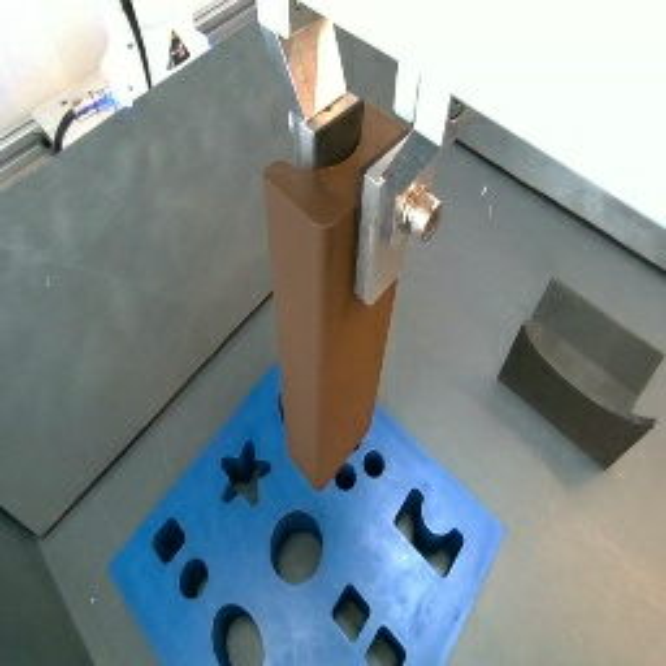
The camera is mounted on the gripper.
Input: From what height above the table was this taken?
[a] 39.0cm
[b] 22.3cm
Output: a
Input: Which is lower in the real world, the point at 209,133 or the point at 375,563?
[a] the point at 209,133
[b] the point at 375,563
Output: b
